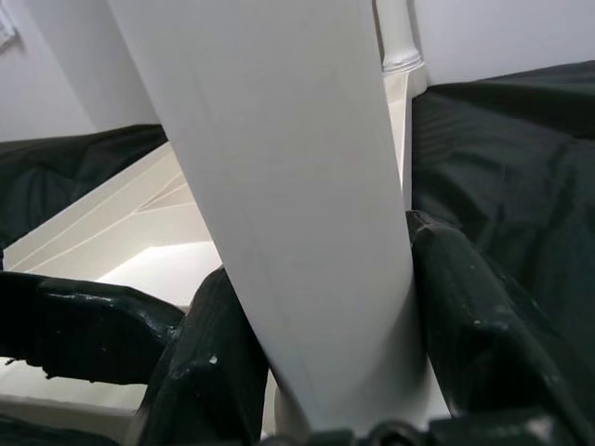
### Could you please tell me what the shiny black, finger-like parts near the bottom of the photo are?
Gripper fingers

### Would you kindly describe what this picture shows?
A black gripper is around a large, smooth white post, with a cream-white frame, dark sheeting and a pale wall behind it.

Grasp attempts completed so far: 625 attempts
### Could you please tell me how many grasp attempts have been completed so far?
So far, 625 grasp attempts have been completed.

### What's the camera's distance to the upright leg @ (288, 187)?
5.7 centimetres.

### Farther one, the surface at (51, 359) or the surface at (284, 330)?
I think the surface at (51, 359).

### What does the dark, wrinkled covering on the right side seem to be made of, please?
Black fabric or plastic sheeting

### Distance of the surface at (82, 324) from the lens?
Somewhere near 11.3 centimetres.

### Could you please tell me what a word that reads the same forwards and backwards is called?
A palindrome

